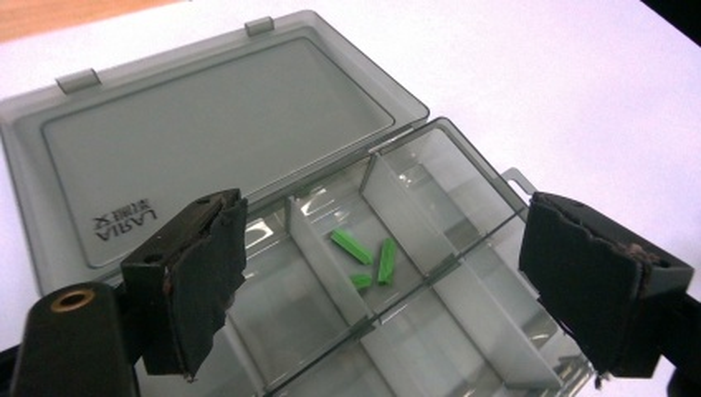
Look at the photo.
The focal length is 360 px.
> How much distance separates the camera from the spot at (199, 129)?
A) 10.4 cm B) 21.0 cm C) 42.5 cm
B
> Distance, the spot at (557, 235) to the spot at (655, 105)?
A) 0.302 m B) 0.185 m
A
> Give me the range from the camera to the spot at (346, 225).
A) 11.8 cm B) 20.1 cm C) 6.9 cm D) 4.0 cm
B
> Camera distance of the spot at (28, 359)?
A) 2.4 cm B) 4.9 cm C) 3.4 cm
B
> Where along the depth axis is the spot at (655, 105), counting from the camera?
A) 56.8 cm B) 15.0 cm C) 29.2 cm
C
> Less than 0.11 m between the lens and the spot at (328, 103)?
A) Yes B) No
B
